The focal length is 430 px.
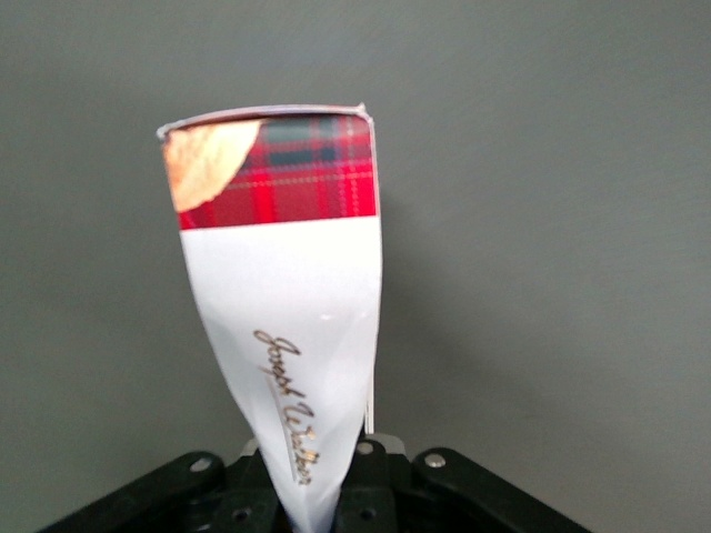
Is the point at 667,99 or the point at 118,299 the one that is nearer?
the point at 667,99

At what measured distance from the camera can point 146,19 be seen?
0.206 meters

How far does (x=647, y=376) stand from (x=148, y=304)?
28.9 centimetres

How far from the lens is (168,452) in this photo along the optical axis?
0.874ft

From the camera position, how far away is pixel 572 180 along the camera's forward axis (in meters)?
0.221

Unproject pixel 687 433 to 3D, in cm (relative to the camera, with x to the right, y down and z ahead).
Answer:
(19.6, 9.6, 25.6)

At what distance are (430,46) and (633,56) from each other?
0.098 metres

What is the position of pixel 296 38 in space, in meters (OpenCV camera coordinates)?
(-0.030, -0.113, 0.207)

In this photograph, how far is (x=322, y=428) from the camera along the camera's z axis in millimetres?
85

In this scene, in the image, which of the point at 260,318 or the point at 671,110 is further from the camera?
the point at 671,110

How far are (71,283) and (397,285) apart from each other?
18.2cm

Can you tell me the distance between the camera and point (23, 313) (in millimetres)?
245

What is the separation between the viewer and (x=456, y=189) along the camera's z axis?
0.223 meters

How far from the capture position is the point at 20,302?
0.799 ft

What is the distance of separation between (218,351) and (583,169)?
20.7cm

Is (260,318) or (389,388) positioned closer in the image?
(260,318)

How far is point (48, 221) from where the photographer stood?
23.2cm

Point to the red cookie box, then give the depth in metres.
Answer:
(283, 300), 0.079 metres
